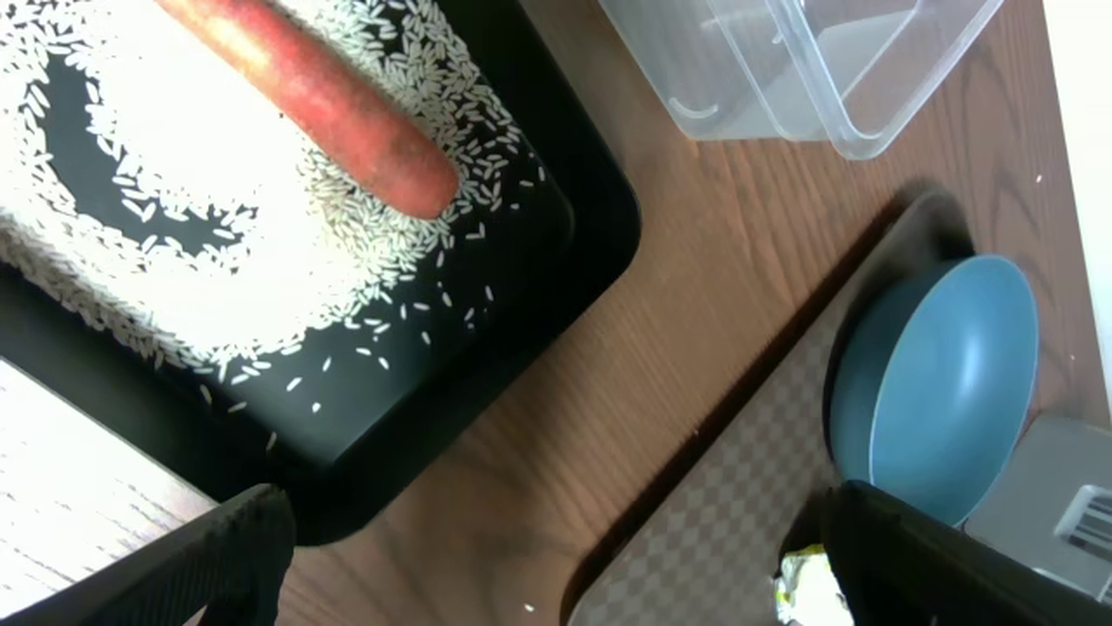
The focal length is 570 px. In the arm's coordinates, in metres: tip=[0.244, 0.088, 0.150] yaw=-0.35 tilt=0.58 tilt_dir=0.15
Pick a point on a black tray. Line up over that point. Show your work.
Black tray: pixel (344, 472)
Where the gripper would land: (366, 331)
Error right in the image ≈ -0.014 m
Error up in the image ≈ -0.055 m
Image right, in the arm's axes = (cos(yaw), sin(yaw)) = (cos(-0.35), sin(-0.35)) = (0.939, -0.343)
Image up, in the arm's axes = (-sin(yaw), cos(yaw)) = (0.343, 0.939)
Move = error right × image right + error up × image up = -0.014 × (0.939, -0.343) + (-0.055) × (0.343, 0.939) = (-0.032, -0.047) m
Target = tip + move = (0.244, 0.088) + (-0.032, -0.047) = (0.212, 0.041) m
Length of the move = √((-0.032)² + (-0.047)²) = 0.057 m
Lined up before moving (within 0.02 m)? 0.057 ≥ 0.02, so no
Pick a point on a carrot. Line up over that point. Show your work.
Carrot: pixel (365, 133)
Where the gripper would land: (366, 331)
Error right in the image ≈ -0.003 m
Error up in the image ≈ 0.075 m
Image right, in the arm's axes = (cos(yaw), sin(yaw)) = (cos(-0.35), sin(-0.35)) = (0.939, -0.343)
Image up, in the arm's axes = (-sin(yaw), cos(yaw)) = (0.343, 0.939)
Move = error right × image right + error up × image up = -0.003 × (0.939, -0.343) + 0.075 × (0.343, 0.939) = (0.023, 0.071) m
Target = tip + move = (0.244, 0.088) + (0.023, 0.071) = (0.267, 0.159) m
Length of the move = √(0.023² + 0.071²) = 0.075 m
Lined up before moving (within 0.02 m)? 0.075 ≥ 0.02, so no
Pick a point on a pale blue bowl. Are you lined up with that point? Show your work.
Pale blue bowl: pixel (940, 359)
Where the gripper would land: (366, 331)
Error right in the image ≈ 0.414 m
Error up in the image ≈ -0.062 m
Image right, in the arm's axes = (cos(yaw), sin(yaw)) = (cos(-0.35), sin(-0.35)) = (0.939, -0.343)
Image up, in the arm's axes = (-sin(yaw), cos(yaw)) = (0.343, 0.939)
Move = error right × image right + error up × image up = 0.414 × (0.939, -0.343) + (-0.062) × (0.343, 0.939) = (0.367, -0.200) m
Target = tip + move = (0.244, 0.088) + (0.367, -0.200) = (0.611, -0.112) m
Length of the move = √(0.367² + (-0.200)²) = 0.418 m
Lined up (within 0.02 m)? 0.418 ≥ 0.02, so no
